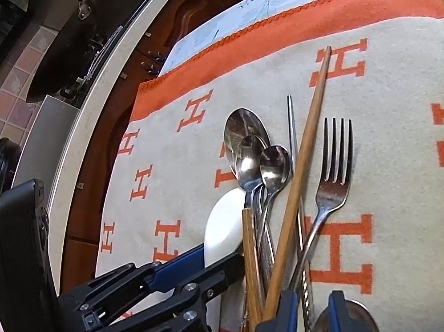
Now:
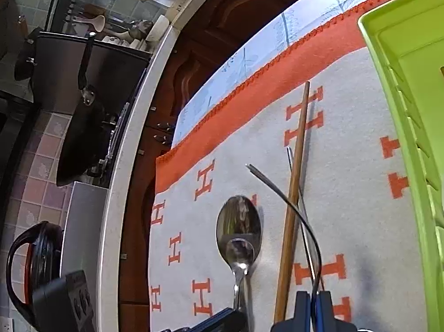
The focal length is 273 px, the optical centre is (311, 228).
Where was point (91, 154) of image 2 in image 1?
[69, 73]
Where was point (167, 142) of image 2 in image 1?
[154, 72]
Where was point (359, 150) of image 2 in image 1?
[406, 109]
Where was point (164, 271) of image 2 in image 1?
[123, 207]
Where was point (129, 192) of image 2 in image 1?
[101, 116]
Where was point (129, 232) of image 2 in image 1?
[91, 160]
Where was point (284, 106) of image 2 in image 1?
[316, 48]
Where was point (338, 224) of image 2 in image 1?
[371, 180]
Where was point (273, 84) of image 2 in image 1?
[305, 25]
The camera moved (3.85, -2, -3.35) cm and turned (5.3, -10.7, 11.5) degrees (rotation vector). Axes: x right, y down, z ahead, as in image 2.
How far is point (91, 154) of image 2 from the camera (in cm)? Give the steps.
Same point in image 1: (69, 73)
Lens distortion: too large to triangulate
Depth: about 57.7 cm
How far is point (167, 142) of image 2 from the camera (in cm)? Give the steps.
Same point in image 1: (154, 72)
Lens distortion: too large to triangulate
Depth: about 55.0 cm
